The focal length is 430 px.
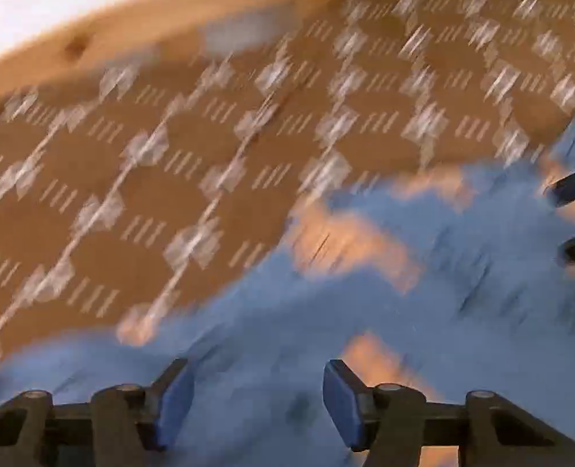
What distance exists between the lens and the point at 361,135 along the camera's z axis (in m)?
0.285

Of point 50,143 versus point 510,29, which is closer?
point 50,143

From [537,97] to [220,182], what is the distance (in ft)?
0.862

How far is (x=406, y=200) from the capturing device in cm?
24.3

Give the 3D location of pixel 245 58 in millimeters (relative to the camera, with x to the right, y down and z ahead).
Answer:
(-38, -170, 390)

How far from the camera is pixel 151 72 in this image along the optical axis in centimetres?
37.3

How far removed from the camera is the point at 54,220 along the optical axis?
0.246 metres

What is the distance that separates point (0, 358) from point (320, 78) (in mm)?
315

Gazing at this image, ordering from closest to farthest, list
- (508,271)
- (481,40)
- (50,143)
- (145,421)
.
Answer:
(145,421), (508,271), (50,143), (481,40)

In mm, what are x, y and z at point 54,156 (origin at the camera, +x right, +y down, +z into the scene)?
(-173, -60, 283)

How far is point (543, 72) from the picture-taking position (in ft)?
0.997

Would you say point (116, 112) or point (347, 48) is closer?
point (116, 112)

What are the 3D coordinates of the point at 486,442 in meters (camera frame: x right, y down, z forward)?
(0.039, 0.039, 0.068)

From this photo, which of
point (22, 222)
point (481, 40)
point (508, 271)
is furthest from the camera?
point (481, 40)

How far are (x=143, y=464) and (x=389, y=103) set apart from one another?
295 mm

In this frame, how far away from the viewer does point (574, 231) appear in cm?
22.0

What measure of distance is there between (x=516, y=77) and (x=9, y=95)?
0.440 meters

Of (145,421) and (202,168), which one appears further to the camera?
(202,168)

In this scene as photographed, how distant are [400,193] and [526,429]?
7.35 inches

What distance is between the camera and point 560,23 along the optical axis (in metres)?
0.334

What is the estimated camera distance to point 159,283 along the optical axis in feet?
0.736

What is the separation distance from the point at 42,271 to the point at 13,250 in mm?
29

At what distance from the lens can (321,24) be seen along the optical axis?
1.347 ft
